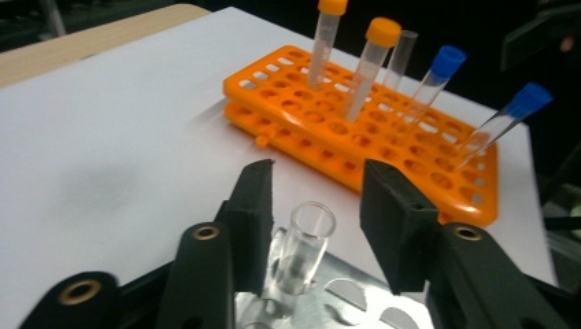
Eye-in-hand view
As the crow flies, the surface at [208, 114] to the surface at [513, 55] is 263 millimeters.
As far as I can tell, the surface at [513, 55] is 220 millimeters from the camera.
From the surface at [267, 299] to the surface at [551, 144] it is 1377 millimeters.
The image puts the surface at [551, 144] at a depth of 1086 millimeters.
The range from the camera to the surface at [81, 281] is 54 millimeters.
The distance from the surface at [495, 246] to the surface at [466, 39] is 1097 millimeters.
